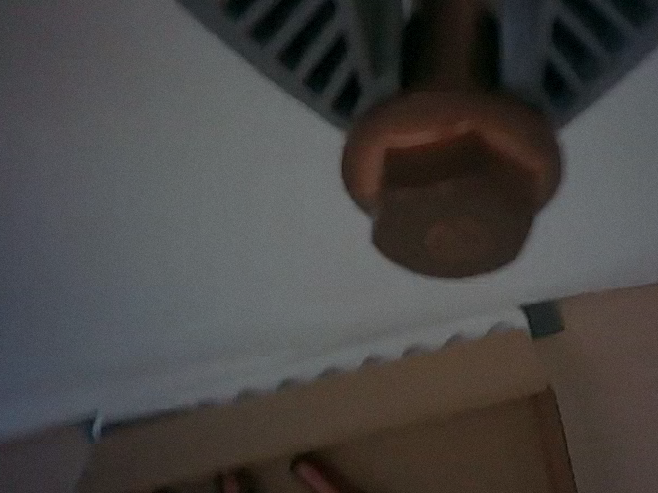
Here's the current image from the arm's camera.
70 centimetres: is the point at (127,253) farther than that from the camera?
No

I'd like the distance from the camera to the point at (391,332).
32.0 centimetres

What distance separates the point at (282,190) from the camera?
33.6 centimetres

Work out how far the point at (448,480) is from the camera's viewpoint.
28.7 centimetres

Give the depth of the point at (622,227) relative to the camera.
31.8 centimetres

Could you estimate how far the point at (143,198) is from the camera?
33.7 centimetres

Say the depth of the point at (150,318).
33.4 centimetres

